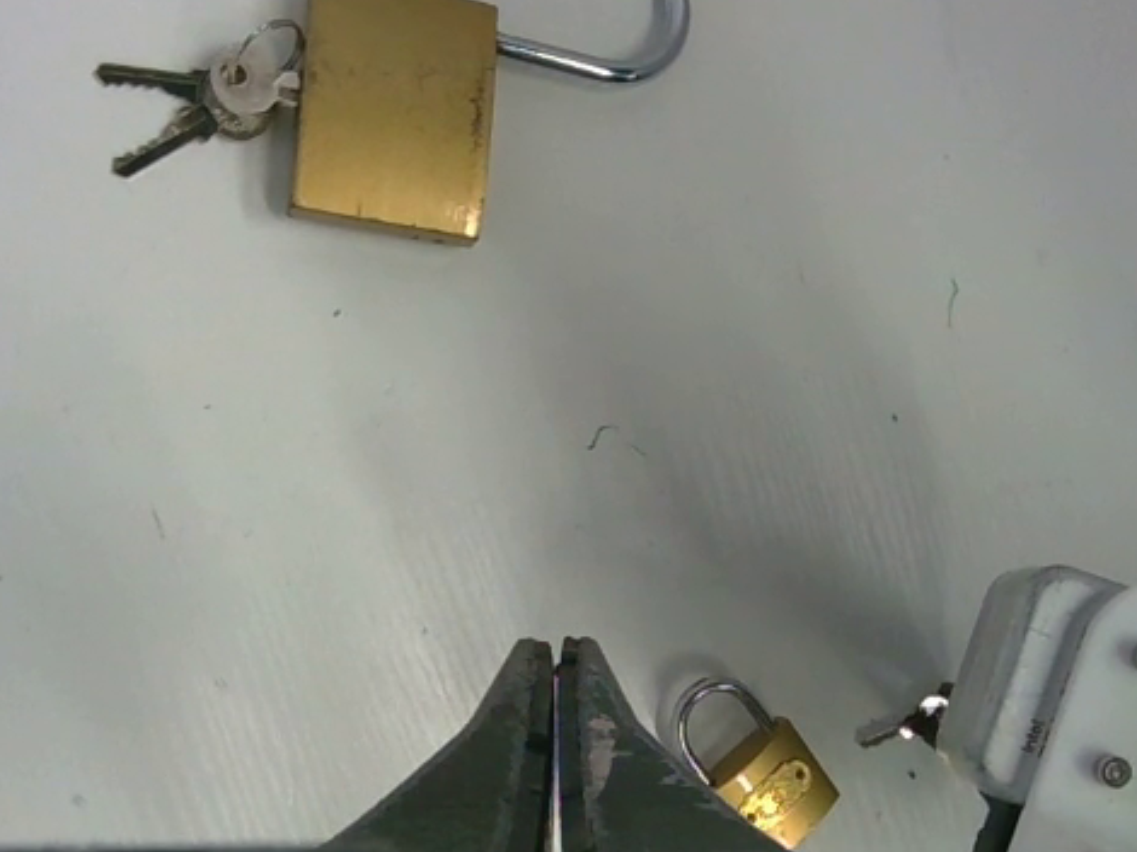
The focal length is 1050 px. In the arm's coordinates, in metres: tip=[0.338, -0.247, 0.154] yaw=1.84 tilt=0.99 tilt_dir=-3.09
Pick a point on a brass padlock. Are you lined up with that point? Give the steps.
Brass padlock: pixel (770, 780)
Going straight down, the gripper lands at: (394, 633)
Offset right in the image ≈ 0.108 m
Offset up in the image ≈ -0.044 m
Image right, in the arm's axes = (cos(yaw), sin(yaw)) = (cos(1.84), sin(1.84)) = (-0.266, 0.964)
Image up, in the arm's axes = (-sin(yaw), cos(yaw)) = (-0.964, -0.266)
Move = offset right * image right + offset up * image up = 0.108 * (-0.266, 0.964) + (-0.044) * (-0.964, -0.266) = (0.014, 0.116) m
New position = tip + move = (0.338, -0.247) + (0.014, 0.116) = (0.352, -0.131) m
Distance to move = sqrt(0.014^2 + 0.116^2) = 0.117 m
Lined up (within 0.02 m)? 0.117 >= 0.02, so no
